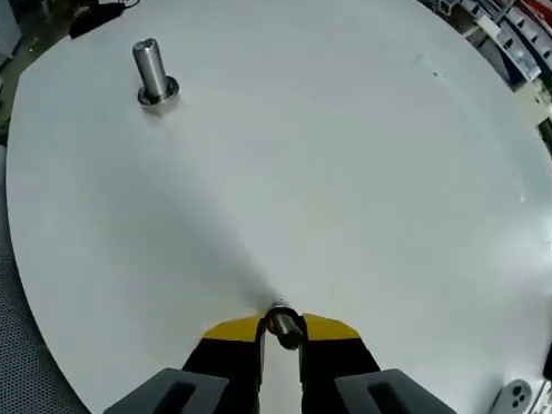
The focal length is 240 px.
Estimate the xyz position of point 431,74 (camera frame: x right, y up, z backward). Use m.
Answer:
(0.245, 0.211, -0.268)

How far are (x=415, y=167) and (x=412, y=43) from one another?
0.30 m

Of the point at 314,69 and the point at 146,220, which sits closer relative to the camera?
the point at 146,220

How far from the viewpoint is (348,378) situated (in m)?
0.05

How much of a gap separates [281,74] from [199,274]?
19.1 cm

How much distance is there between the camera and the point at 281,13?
9.92 inches

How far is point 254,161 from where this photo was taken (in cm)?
16.8

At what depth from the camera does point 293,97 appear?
0.20m

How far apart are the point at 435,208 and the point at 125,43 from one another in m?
0.40

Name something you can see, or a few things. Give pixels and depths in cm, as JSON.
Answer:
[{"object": "white table", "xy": [343, 156], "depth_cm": 18.2}]

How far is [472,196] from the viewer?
20.0 centimetres

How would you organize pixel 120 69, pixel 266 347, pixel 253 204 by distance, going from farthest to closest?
pixel 120 69
pixel 253 204
pixel 266 347

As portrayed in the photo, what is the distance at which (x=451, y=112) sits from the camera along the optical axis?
24.2 centimetres

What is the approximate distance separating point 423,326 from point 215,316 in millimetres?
163

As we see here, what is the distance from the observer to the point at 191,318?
0.13 metres

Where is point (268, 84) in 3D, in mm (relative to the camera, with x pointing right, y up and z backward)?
(-6, 113, -196)

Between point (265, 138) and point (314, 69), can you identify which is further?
point (314, 69)

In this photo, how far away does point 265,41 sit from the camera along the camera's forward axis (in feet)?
0.72
